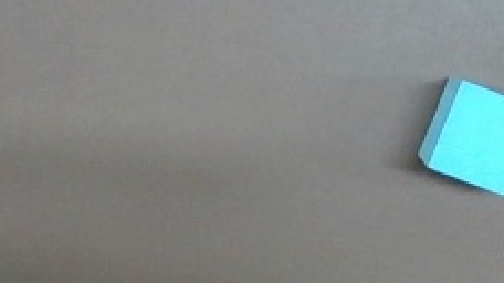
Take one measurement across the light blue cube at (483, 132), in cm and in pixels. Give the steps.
Actual size ≈ 5.9 cm
Endpoints: (464, 182), (499, 94)
Size in pixels = √((499 − 464)² + (182 − 94)²) = 95 px
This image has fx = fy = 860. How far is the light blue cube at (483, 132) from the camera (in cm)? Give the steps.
Depth = focal length × actual size ÷ size in pixels = 860 × 5.9 ÷ 95 = 53.4 cm
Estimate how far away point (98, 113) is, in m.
0.603
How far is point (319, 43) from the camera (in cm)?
58.7
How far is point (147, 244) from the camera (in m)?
0.621
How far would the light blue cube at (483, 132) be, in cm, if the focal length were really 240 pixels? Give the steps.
Depth = focal length × actual size ÷ size in pixels = 240 × 5.9 ÷ 95 = 14.9 cm
